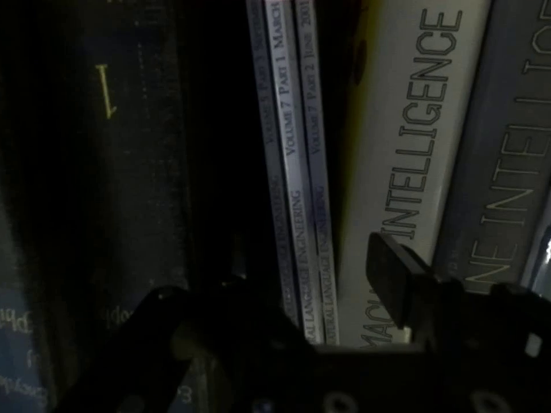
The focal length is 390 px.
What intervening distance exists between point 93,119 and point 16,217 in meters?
0.04

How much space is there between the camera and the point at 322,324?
0.17 metres

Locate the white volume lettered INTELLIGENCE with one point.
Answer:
(418, 144)

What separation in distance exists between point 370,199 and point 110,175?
118mm

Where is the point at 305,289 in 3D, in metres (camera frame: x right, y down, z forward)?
(0.011, 0.032, 0.155)

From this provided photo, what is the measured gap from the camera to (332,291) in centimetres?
16.9

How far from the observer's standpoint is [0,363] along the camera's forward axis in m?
0.13

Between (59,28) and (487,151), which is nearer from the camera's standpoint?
(59,28)

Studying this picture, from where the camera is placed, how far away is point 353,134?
0.620 feet

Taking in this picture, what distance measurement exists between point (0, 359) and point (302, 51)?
15.0 centimetres

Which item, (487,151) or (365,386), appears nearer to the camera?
(365,386)

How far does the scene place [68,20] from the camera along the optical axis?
10.4 cm

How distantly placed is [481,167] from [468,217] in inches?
0.90

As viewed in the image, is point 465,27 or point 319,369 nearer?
point 319,369

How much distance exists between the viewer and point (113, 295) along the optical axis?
0.13 m

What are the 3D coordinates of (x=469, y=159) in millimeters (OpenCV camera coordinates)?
(83, -20, 178)

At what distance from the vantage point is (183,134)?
109 millimetres

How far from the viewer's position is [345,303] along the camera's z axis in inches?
8.02
